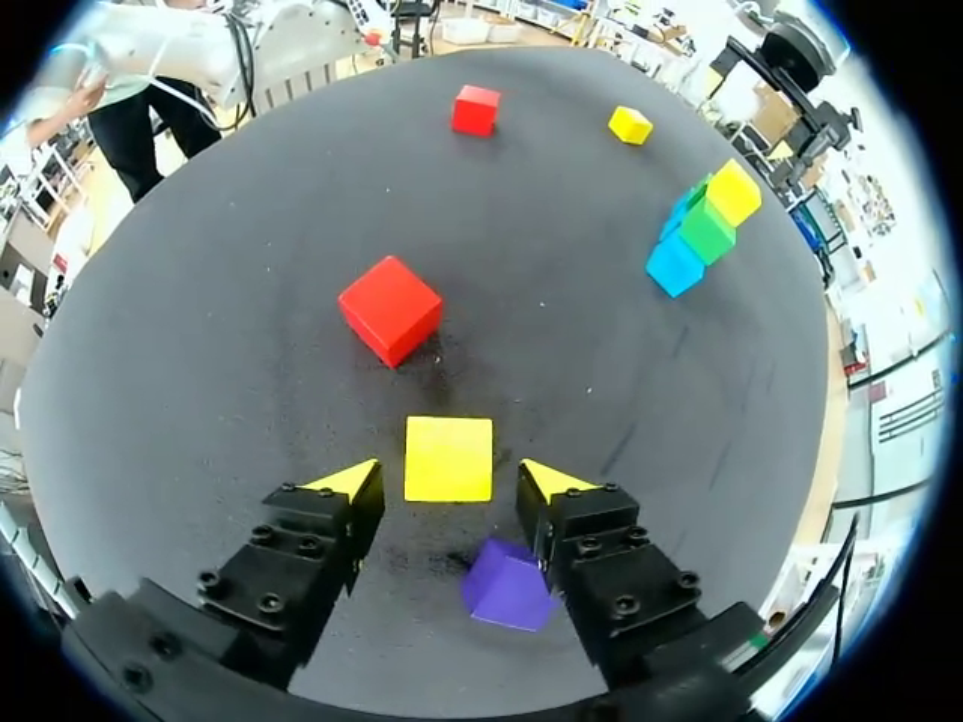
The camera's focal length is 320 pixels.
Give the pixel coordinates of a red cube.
(390, 309)
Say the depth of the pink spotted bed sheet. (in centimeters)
No pink spotted bed sheet in view.
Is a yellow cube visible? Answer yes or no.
Yes.
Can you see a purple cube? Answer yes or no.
Yes.
